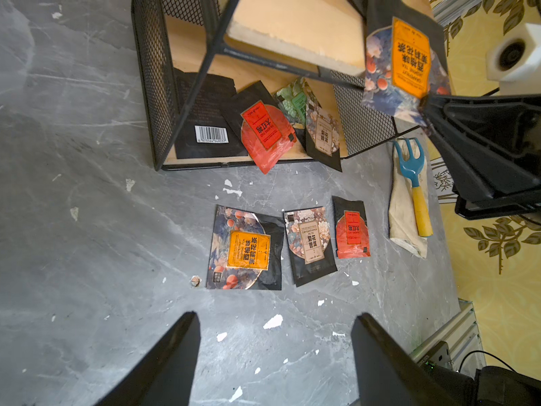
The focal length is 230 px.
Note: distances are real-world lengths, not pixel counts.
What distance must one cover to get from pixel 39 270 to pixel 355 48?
261mm

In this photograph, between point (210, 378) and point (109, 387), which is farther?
point (210, 378)

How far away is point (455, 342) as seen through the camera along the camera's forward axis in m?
0.515

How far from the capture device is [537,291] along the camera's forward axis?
51.3cm

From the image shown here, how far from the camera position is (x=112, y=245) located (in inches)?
7.59

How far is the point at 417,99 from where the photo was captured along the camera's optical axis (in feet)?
0.476

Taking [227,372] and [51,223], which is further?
[227,372]

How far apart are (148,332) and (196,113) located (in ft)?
0.642

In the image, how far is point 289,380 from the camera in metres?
0.267

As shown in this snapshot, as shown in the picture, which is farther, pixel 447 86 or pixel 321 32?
pixel 447 86

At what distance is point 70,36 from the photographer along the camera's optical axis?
199 mm

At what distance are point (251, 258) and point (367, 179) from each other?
0.924 feet

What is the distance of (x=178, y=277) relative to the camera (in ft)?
0.714

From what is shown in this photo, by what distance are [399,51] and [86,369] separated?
0.308 meters

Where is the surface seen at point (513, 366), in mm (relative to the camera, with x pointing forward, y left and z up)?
(551, -589, -370)

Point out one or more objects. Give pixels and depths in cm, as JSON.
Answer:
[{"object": "orange tea bag", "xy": [403, 63], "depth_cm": 14.6}, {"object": "shelf", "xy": [297, 31], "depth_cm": 11.1}]

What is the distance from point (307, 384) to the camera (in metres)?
0.279

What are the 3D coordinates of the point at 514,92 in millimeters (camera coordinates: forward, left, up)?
(164, -182, 77)
